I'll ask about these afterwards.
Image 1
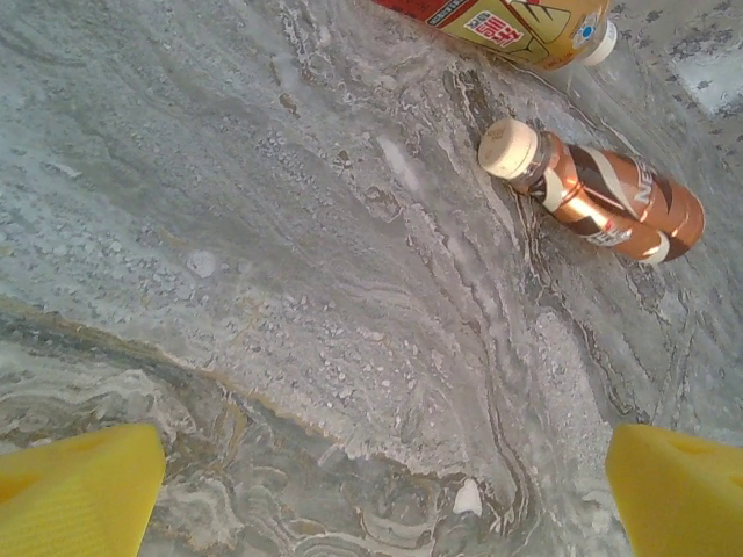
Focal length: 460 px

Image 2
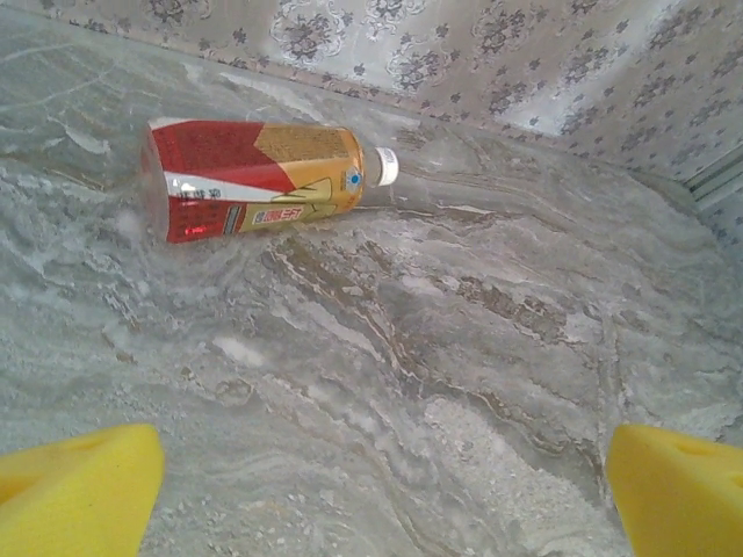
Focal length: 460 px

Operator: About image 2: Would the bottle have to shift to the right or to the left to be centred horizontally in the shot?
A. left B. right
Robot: B
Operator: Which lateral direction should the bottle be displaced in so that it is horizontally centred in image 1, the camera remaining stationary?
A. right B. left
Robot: B
